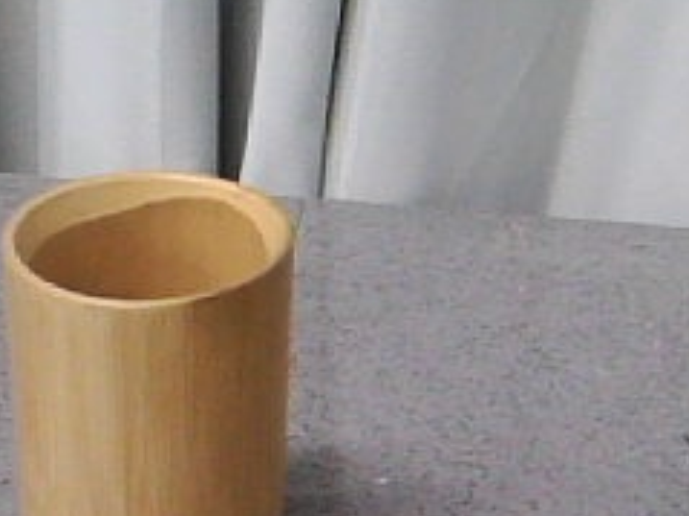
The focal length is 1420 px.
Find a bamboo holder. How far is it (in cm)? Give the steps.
Location: (145, 275)
Edge pixels: (18, 425), (283, 425)
Size in pixels = 283 − 18 = 265 px
Physical size ≈ 7.4 cm
Depth = focal length × physical size ÷ size in pixels = 1420 × 7.4 ÷ 265 = 39.7 cm
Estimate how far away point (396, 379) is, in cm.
57.1
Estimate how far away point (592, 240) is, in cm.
68.8
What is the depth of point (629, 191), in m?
0.74
